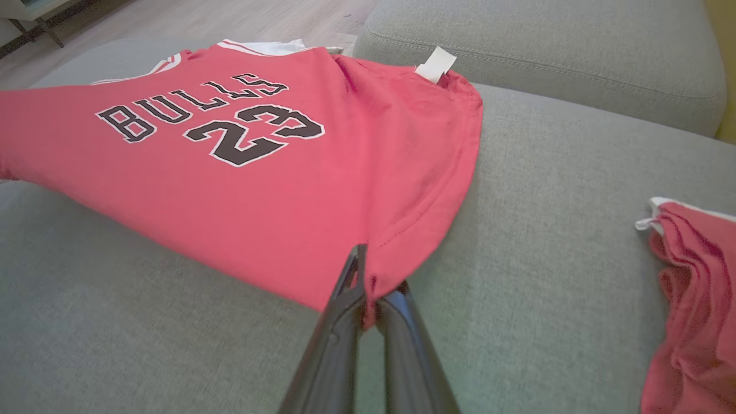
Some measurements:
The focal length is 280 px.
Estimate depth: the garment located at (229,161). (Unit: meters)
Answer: Close to 0.199 m.
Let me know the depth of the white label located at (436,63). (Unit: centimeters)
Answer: About 28.2 cm from the camera.
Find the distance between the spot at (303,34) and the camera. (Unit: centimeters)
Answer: It's 113.5 cm away.
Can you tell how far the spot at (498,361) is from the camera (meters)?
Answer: Estimated at 0.156 m.
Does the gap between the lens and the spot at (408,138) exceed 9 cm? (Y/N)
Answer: Y
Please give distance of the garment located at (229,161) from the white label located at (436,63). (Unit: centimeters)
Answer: It comes to 22.0 cm.
